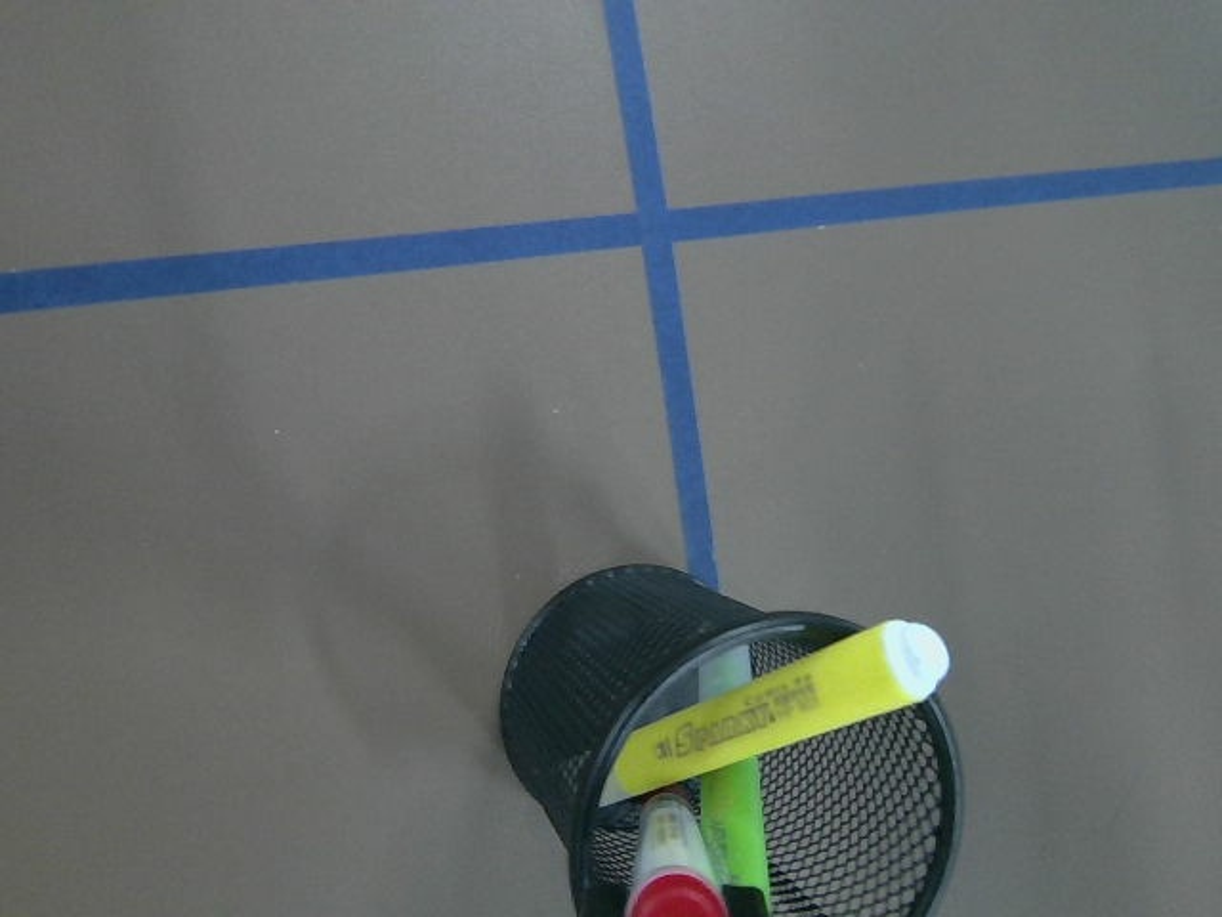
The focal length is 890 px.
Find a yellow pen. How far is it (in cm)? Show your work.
Pixel: (888, 667)
Edges: (757, 678), (780, 746)
Size in pixels = sqrt((780 - 757)**2 + (746 - 678)**2) = 72 px
Actual size ~ 1.5 cm
Distance from the camera = focal length * actual size / size in pixels = 890 * 1.5 / 72 = 18.5 cm
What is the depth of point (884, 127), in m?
0.295
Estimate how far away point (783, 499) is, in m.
0.290
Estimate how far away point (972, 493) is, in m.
0.312
